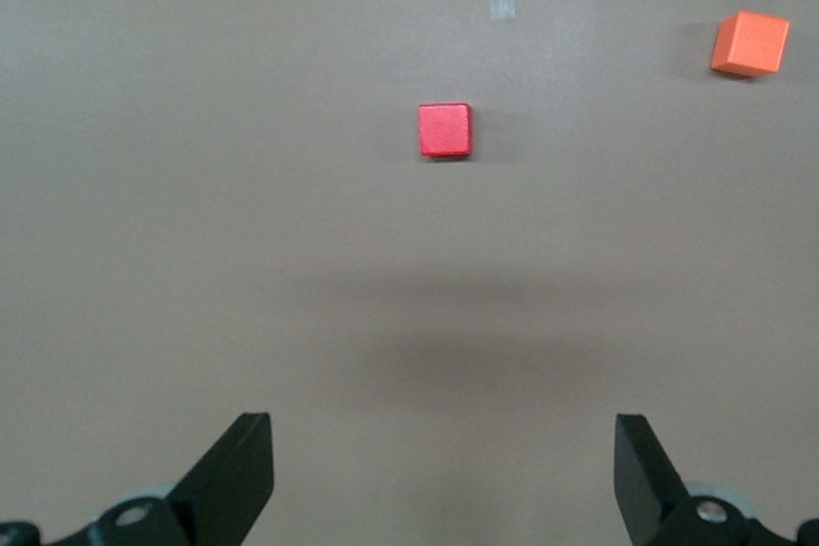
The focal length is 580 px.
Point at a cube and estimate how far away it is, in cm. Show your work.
Pixel: (752, 39)
Edges: (718, 37), (784, 51)
Size in the image = sqrt((784 - 718)^2 + (51 - 37)^2) = 67 px
True size ≈ 6.2 cm
Depth = focal length * true size / size in the image = 580 * 6.2 / 67 = 53.7 cm
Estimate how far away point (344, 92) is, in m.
0.61
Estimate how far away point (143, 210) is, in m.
0.63
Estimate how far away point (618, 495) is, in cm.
15.3
